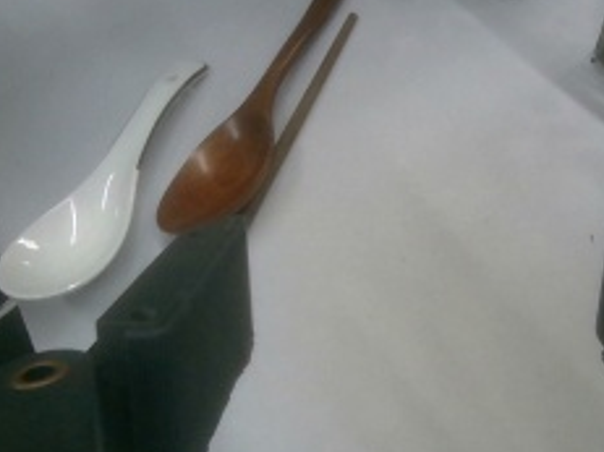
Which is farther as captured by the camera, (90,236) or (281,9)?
(281,9)

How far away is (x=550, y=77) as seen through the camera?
0.240 meters

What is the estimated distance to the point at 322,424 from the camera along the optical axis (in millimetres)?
194

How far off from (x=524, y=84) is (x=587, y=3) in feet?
0.195

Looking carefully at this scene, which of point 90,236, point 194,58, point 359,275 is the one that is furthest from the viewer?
point 194,58

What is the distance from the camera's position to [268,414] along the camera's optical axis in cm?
20.0

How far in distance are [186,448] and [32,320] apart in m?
0.186

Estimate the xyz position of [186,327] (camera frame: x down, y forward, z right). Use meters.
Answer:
(0.013, 0.073, -0.014)

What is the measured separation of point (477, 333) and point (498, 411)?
0.090ft

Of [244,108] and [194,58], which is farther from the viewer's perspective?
[194,58]

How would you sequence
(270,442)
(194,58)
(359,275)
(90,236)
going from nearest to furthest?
(270,442) → (359,275) → (90,236) → (194,58)

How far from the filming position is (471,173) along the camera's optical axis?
22.6 cm

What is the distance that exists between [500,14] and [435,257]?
0.435 feet

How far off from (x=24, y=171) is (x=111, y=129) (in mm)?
42

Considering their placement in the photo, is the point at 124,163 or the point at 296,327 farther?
the point at 124,163

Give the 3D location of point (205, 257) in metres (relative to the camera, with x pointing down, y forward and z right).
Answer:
(0.005, 0.086, -0.014)

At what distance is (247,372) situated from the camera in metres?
0.208

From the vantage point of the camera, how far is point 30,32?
1.044ft

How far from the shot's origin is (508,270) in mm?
205

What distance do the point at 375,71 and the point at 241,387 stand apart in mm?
150

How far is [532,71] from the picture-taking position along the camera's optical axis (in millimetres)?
244

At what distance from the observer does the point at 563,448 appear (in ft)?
0.571

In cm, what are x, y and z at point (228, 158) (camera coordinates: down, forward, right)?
(-2.8, 23.5, -2.9)
